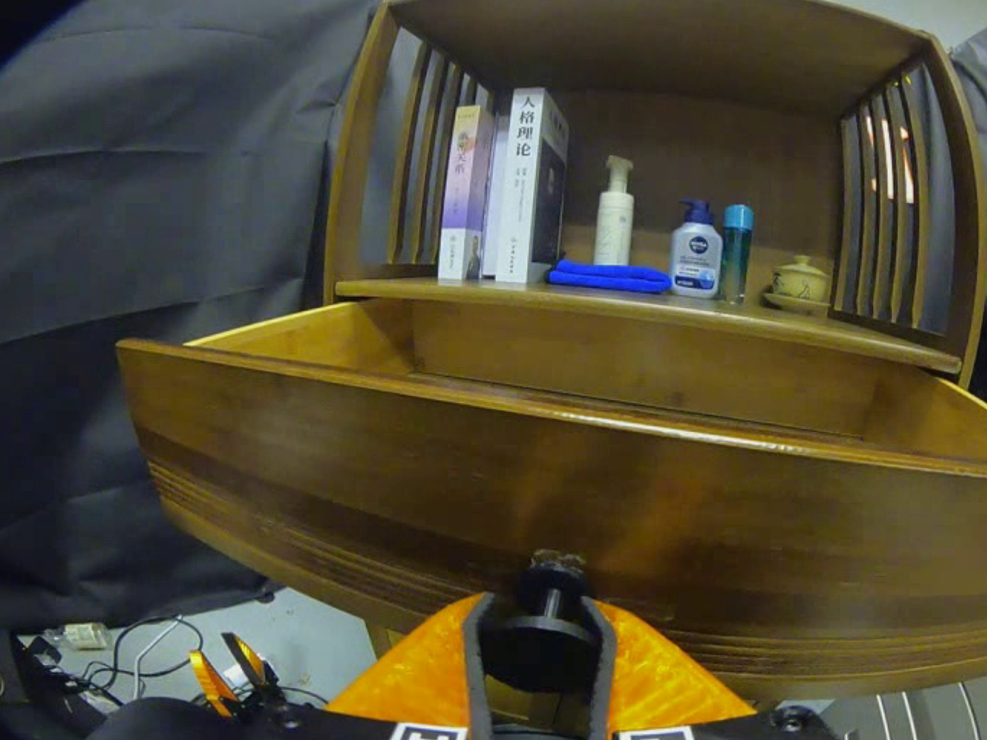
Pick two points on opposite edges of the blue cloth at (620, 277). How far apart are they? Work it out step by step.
Real span ≈ 13.4 cm
Endpoints: (550, 270), (669, 282)
Span in pixels = sqrt((669 - 550)^2 + (282 - 270)^2) = 120 px
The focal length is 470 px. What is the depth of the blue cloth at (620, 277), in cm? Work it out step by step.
Depth = focal length * real span / span in pixels = 470 * 13.4 / 120 = 52.5 cm
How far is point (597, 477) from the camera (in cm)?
14.7
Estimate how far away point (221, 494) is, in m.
0.20
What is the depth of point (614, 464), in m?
0.14
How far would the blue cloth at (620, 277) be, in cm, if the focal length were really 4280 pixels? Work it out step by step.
Depth = focal length * real span / span in pixels = 4280 * 13.4 / 120 = 477.9 cm
